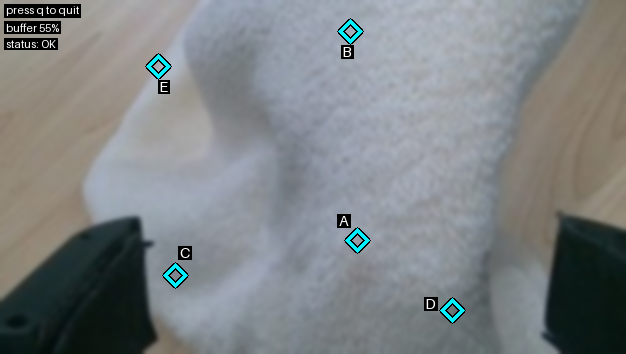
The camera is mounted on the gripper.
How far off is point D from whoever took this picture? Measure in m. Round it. approx. 0.10m
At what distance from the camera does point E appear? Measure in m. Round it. approx. 0.30m
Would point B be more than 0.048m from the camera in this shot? yes
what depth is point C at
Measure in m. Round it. approx. 0.20m
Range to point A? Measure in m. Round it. approx. 0.10m
